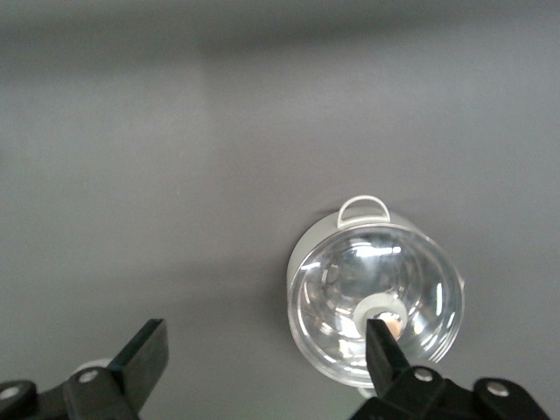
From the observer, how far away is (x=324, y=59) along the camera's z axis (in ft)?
1.763

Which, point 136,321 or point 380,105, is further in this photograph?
point 136,321

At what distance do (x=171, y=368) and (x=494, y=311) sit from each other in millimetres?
599

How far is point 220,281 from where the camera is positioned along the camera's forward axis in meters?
0.600

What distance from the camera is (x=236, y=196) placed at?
57.5 centimetres

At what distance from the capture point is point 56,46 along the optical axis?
1.782 feet

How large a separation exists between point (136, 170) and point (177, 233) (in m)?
0.127

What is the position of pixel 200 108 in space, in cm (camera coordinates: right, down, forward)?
(-13.4, -16.8, 55.4)

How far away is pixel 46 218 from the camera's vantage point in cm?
58.9

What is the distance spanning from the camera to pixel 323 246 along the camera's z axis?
455 millimetres

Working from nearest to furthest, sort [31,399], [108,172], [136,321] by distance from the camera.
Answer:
[31,399], [108,172], [136,321]

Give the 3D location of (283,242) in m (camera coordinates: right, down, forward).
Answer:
(0.003, 0.054, 0.586)

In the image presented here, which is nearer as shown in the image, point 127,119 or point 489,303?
point 127,119

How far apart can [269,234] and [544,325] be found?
0.517m

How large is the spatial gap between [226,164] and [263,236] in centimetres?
13.7

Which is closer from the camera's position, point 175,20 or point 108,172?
point 175,20

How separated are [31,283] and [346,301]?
22.31 inches

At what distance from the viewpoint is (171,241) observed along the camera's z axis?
59.1cm

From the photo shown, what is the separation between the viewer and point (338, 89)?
0.544 meters

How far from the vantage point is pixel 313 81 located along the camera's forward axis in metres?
0.543

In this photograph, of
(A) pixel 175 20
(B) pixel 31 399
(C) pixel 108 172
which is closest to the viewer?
(B) pixel 31 399

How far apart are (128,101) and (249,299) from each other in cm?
39.5

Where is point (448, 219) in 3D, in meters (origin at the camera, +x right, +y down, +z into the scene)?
(0.282, 0.013, 0.572)
